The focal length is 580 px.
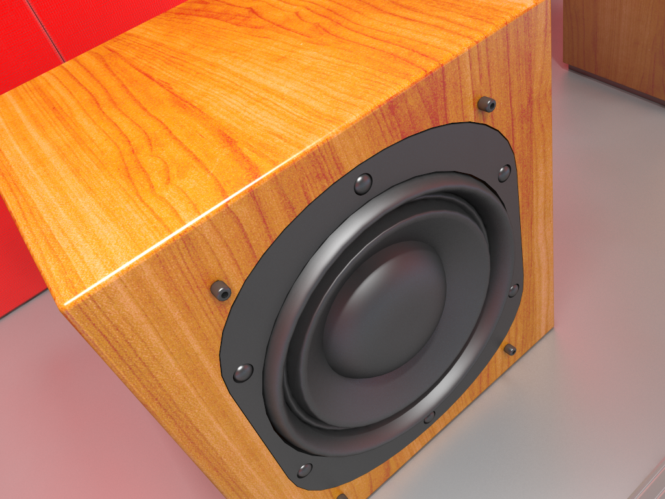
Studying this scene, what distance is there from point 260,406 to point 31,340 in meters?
0.59

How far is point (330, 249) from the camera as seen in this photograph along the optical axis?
1.17 feet

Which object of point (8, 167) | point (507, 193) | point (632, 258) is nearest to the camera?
point (8, 167)

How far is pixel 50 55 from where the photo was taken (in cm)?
77

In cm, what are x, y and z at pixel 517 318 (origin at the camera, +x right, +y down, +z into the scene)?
(18, 7, 56)

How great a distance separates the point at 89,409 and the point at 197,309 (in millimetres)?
474

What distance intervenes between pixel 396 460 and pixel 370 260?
0.23 meters

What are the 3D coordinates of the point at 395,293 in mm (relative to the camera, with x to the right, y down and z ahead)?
(46, 32, 420)

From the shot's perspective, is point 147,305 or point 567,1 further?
point 567,1

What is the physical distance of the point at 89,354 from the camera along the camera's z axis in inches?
30.7

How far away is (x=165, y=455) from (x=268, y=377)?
1.06ft

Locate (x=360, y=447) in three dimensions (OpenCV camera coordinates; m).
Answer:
(0.02, 0.16, 0.47)

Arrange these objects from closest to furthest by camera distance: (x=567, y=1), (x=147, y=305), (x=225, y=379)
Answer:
(x=147, y=305) < (x=225, y=379) < (x=567, y=1)

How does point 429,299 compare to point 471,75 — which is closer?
point 471,75

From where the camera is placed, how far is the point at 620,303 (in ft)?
2.03

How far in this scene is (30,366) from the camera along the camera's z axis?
793 mm

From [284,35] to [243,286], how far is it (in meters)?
0.22

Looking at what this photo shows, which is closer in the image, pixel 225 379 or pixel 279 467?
pixel 225 379

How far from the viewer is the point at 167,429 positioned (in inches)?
13.8

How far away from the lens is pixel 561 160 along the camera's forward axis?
81 cm

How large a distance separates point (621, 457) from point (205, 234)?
0.42m

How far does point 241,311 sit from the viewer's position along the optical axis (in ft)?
1.12

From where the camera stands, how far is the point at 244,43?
18.0 inches
